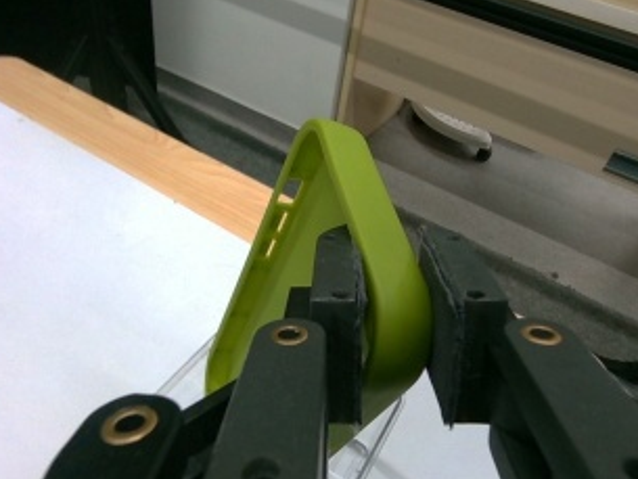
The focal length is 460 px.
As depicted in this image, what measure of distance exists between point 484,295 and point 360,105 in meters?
1.625

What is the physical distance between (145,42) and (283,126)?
51.6 cm

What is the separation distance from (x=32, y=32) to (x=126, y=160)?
1165 mm

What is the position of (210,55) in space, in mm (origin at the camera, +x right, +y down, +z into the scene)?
(-393, -671, 1671)

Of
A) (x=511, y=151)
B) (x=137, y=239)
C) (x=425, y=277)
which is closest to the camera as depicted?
(x=425, y=277)

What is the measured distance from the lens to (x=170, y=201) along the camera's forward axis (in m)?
0.422

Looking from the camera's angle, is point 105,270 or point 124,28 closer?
point 105,270

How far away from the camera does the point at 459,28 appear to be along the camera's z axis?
117.4 cm

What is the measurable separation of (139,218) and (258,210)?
0.113m

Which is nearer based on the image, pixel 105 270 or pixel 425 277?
pixel 425 277

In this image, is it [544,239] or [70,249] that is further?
[544,239]

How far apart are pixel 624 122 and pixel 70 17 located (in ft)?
5.239

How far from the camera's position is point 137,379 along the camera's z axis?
0.293 metres

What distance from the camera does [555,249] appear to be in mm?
1463

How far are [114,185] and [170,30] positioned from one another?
1518mm

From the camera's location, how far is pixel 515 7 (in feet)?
2.637

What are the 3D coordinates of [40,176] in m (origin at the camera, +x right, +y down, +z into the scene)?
(-0.251, -0.057, 0.425)

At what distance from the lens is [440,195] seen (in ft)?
5.287

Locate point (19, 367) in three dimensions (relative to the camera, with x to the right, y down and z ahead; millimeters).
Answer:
(-183, 79, 290)

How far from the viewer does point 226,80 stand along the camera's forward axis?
170.0 cm

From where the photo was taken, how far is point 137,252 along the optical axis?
14.65 inches

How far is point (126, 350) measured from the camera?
0.307m

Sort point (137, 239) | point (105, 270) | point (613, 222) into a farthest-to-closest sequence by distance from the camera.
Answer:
point (613, 222), point (137, 239), point (105, 270)
